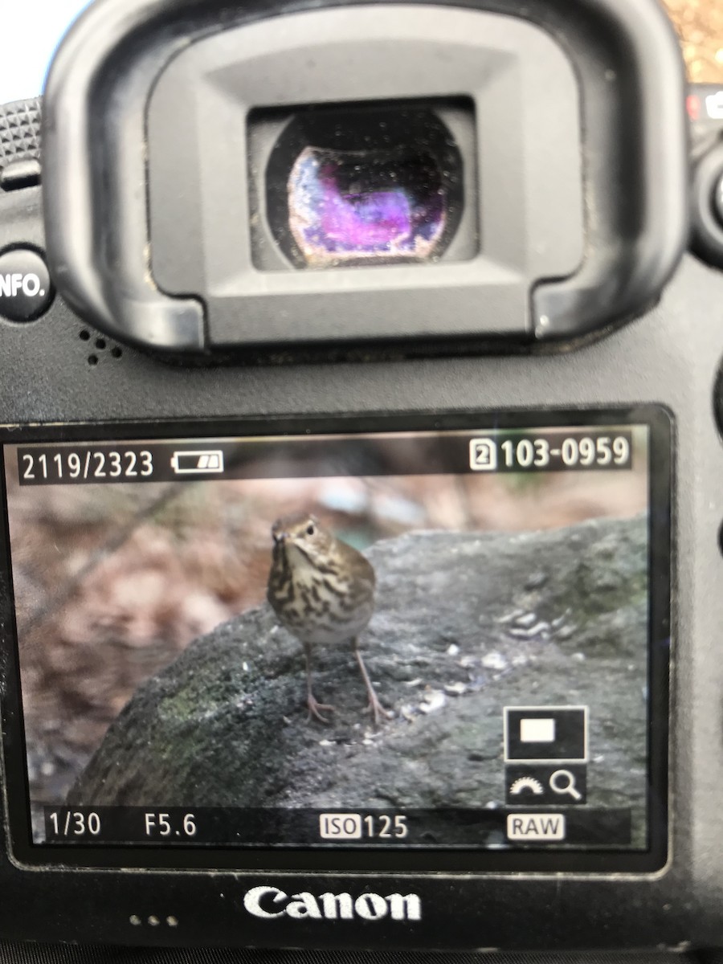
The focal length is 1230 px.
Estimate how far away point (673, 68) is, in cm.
10.5
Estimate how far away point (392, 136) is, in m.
0.11
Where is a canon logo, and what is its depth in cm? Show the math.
Position in the image: (331, 906)
Edges: (244, 902), (419, 908)
Apparent span = sqrt((419 - 244)^2 + (908 - 902)^2) = 175 px
Real span: about 1.7 cm
Depth = focal length * real span / apparent span = 1230 * 1.7 / 175 = 11.9 cm
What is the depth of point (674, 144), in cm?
10.5
